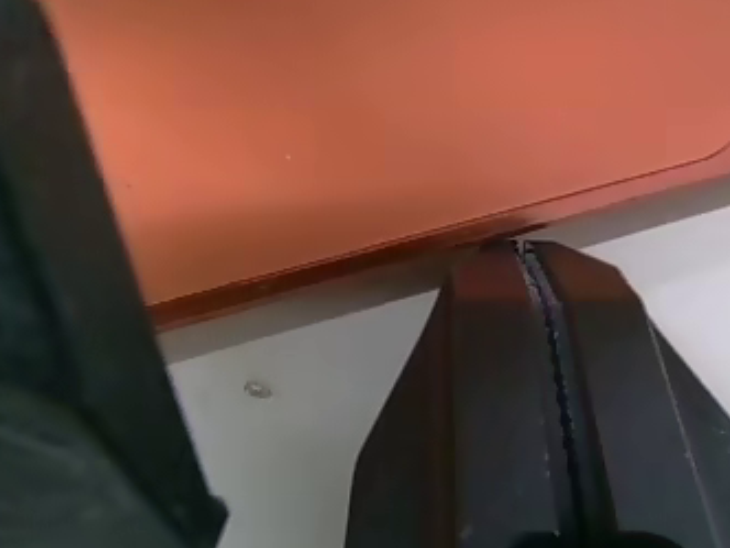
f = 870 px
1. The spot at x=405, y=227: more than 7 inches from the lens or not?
no
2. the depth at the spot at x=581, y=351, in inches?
around 2.7 inches
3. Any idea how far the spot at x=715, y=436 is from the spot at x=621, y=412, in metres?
around 0.008 metres
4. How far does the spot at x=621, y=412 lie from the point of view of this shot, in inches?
around 2.5 inches
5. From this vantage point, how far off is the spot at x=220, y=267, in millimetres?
around 84 millimetres
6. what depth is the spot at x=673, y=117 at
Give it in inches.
around 3.6 inches
